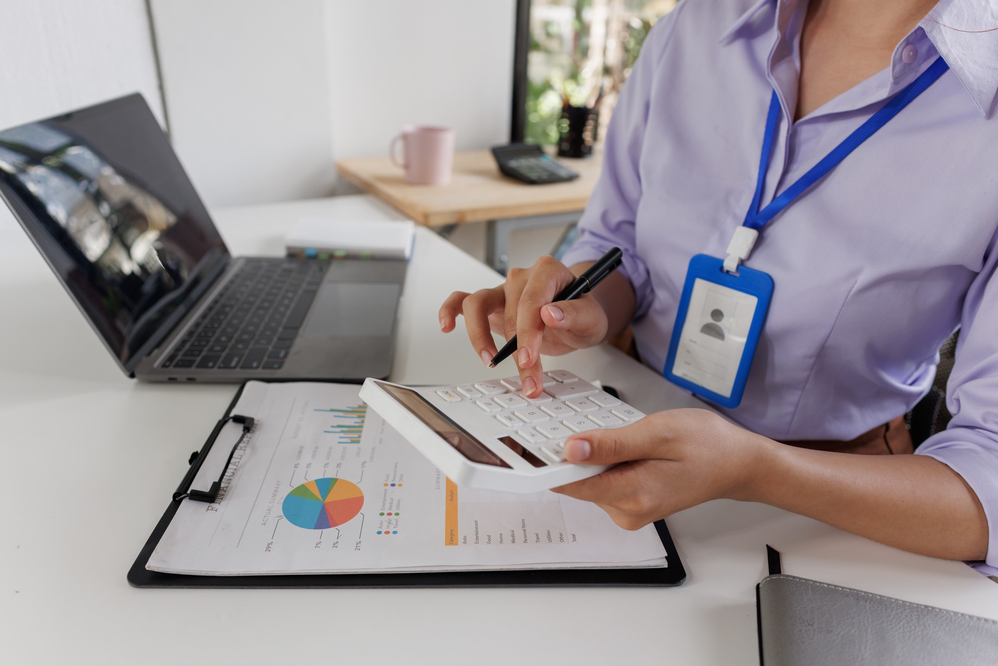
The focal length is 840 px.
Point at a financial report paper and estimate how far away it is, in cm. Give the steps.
Location: (366, 505)
Edge pixels: (195, 481), (661, 545)
Apparent span = sqrt((661 - 195)^2 + (545 - 481)^2) = 470 px
Real span ≈ 25.5 cm
Depth = focal length * real span / apparent span = 840 * 25.5 / 470 = 45.6 cm
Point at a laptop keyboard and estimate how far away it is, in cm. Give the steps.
Location: (251, 316)
Edge pixels: (160, 366), (327, 263)
Apparent span = sqrt((327 - 160)^2 + (366 - 263)^2) = 196 px
Real span ≈ 15.8 cm
Depth = focal length * real span / apparent span = 840 * 15.8 / 196 = 67.7 cm
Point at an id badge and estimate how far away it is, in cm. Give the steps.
Location: (717, 328)
Edge pixels: (703, 396), (723, 263)
Apparent span = sqrt((723 - 703)^2 + (396 - 263)^2) = 134 px
Real span ≈ 9.7 cm
Depth = focal length * real span / apparent span = 840 * 9.7 / 134 = 60.8 cm
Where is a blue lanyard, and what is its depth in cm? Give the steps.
Location: (836, 153)
Edge pixels: (743, 223), (948, 65)
Apparent span = sqrt((948 - 743)^2 + (223 - 65)^2) = 259 px
Real span ≈ 16.8 cm
Depth = focal length * real span / apparent span = 840 * 16.8 / 259 = 54.5 cm
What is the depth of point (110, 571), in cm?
42.3
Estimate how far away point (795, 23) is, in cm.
60.7
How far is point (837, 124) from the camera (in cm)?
56.2
